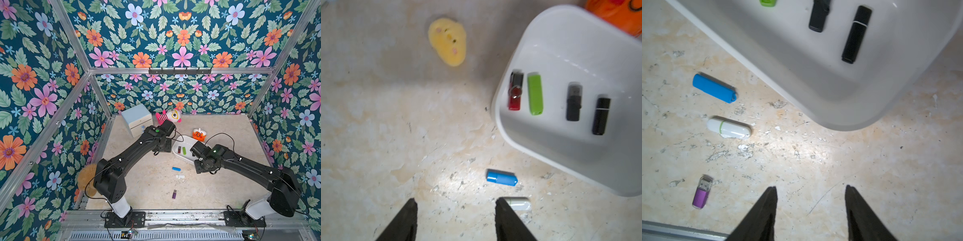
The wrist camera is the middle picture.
Input: width of the yellow soft toy at <448, 42>? A rough figure will do.
Output: 50 millimeters.
Input: Find the distance between the white drive at <521, 203> and the yellow soft toy at <448, 42>. A rough figure will do.
Output: 273 millimeters.
Input: Out of the white drive at <521, 203> and the yellow soft toy at <448, 42>, which is closer in?
Output: The yellow soft toy.
